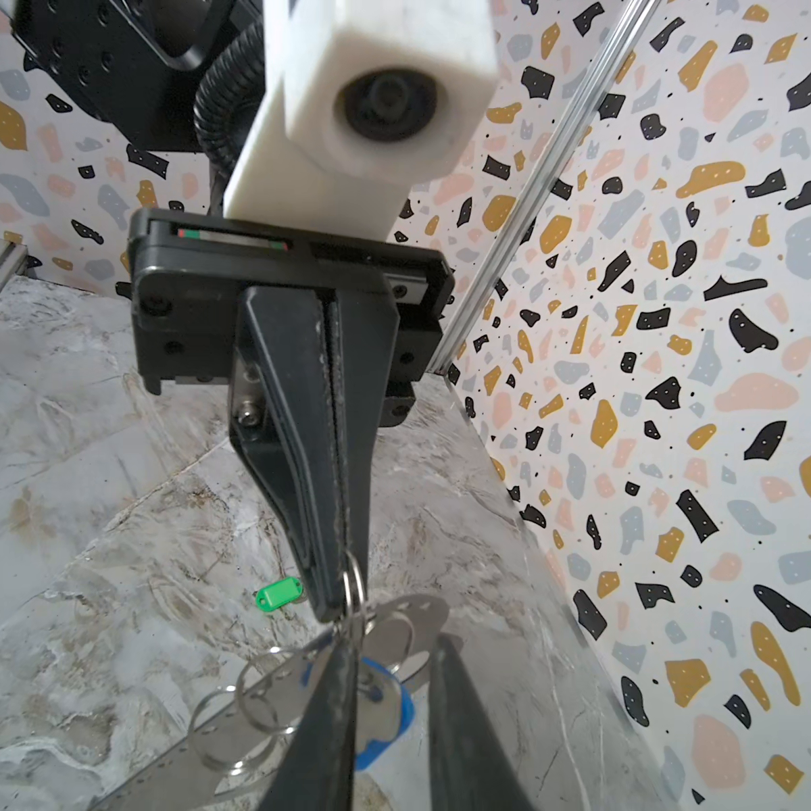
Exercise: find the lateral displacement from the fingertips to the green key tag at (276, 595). Estimate: 10.9 centimetres left.
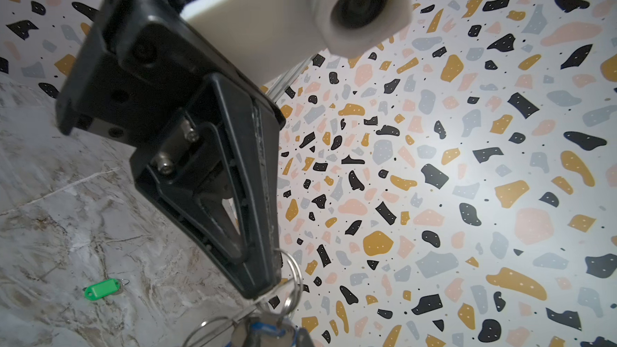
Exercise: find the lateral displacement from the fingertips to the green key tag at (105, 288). Estimate: 26.5 centimetres left.
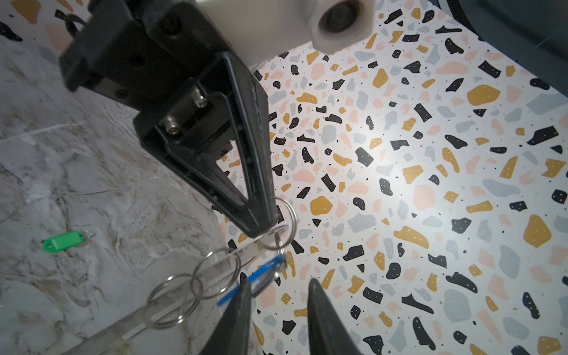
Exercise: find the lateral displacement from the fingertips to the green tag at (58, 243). Estimate: 32.9 centimetres left.
